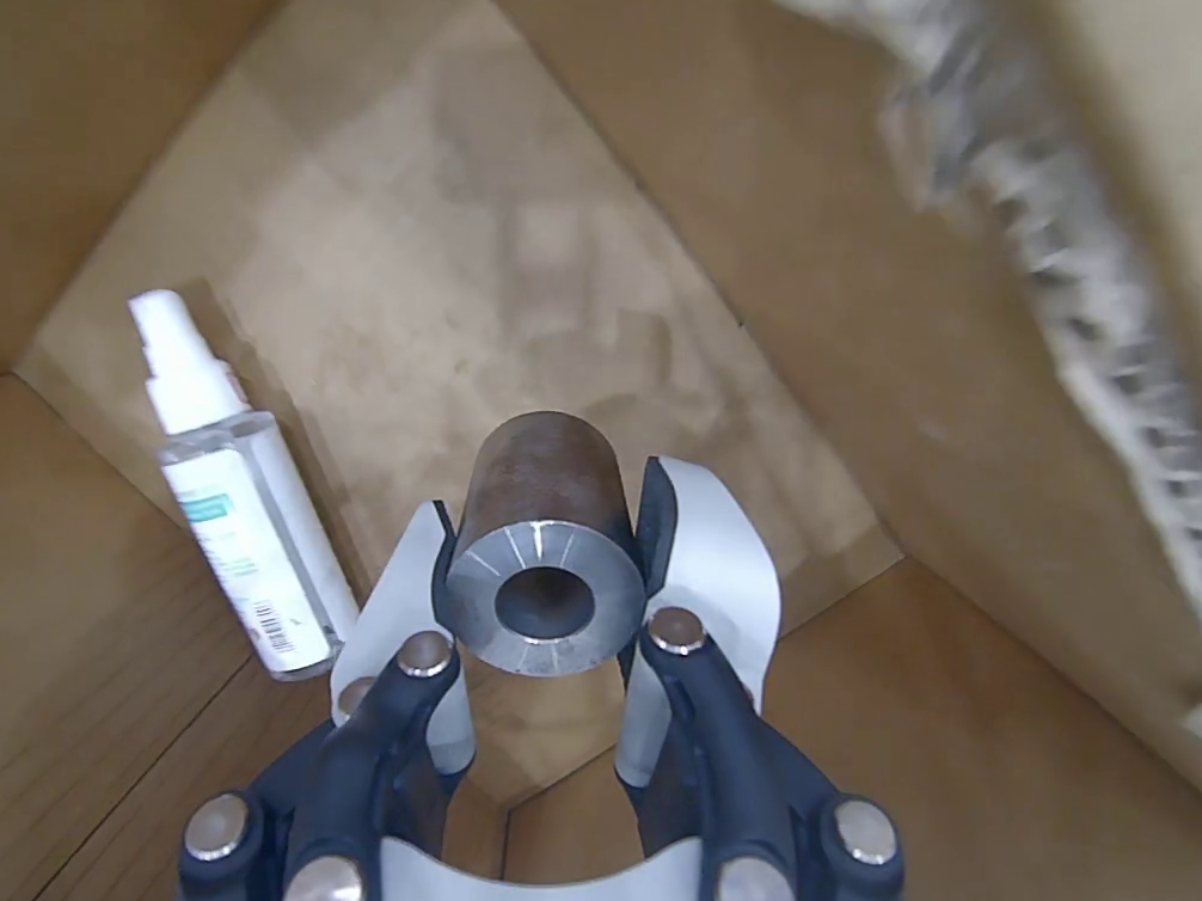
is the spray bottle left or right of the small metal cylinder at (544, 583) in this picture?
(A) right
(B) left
(B)

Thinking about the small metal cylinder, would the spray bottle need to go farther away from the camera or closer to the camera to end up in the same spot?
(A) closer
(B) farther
(A)

